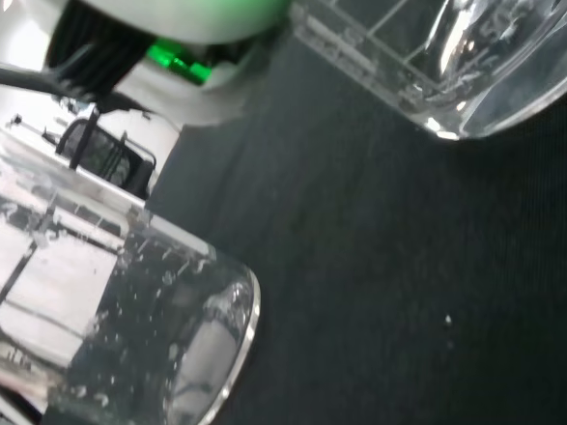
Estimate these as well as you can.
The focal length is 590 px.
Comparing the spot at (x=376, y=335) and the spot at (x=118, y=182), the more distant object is the spot at (x=118, y=182).
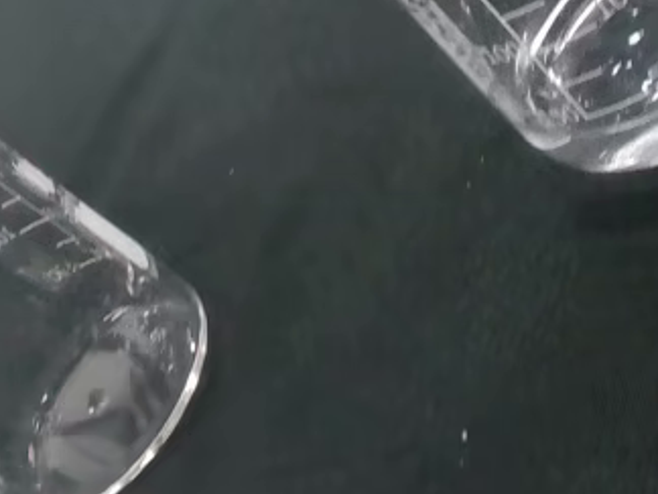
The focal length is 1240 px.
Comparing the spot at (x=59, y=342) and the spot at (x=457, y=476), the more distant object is the spot at (x=59, y=342).
